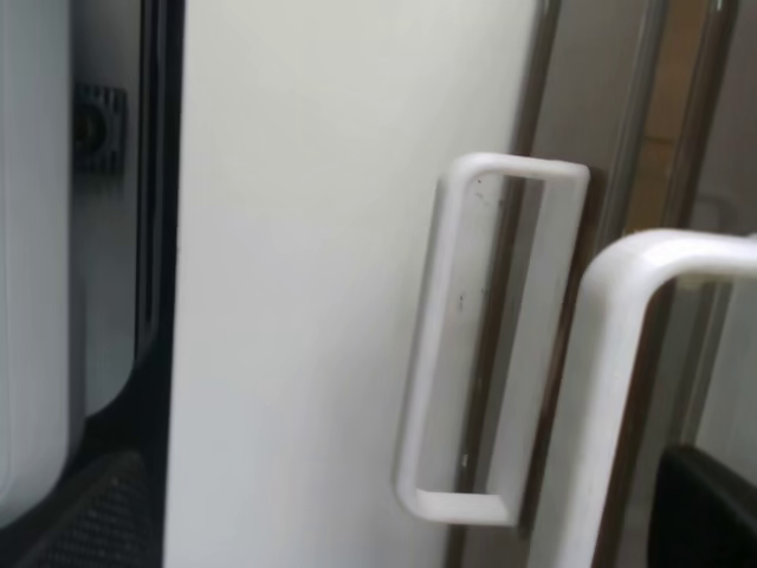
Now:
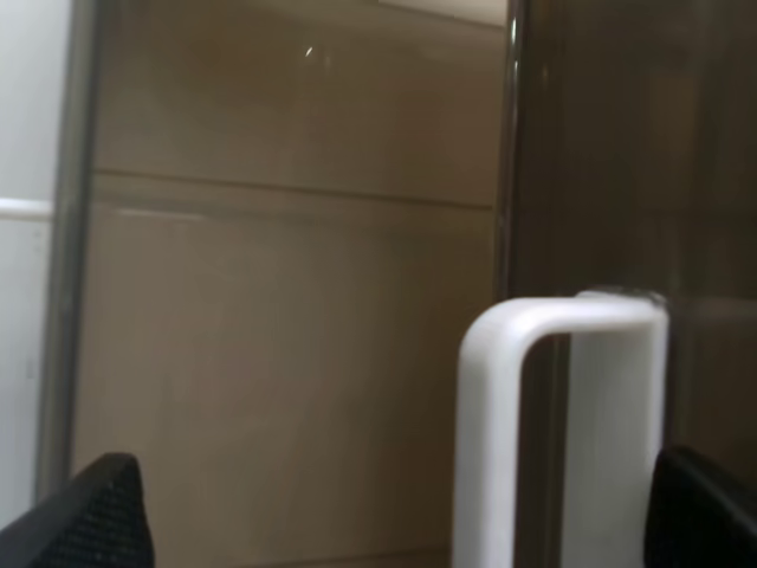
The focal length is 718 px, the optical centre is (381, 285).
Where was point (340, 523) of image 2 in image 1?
hidden
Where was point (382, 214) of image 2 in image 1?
out of view
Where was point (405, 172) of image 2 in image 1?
out of view
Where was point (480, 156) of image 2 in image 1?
out of view
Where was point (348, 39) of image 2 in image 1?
out of view
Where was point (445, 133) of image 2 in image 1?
out of view
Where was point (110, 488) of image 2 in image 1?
on the gripper
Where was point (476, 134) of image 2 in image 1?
out of view
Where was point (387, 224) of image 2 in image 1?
out of view
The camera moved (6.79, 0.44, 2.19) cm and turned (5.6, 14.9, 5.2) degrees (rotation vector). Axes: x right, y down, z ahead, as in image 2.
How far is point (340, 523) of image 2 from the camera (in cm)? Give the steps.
Match in image 1: hidden, so can't triangulate
Depth by eye: about 26.8 cm
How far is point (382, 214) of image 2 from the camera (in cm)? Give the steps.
Match in image 1: out of view, so can't triangulate
Depth by eye: about 25.8 cm
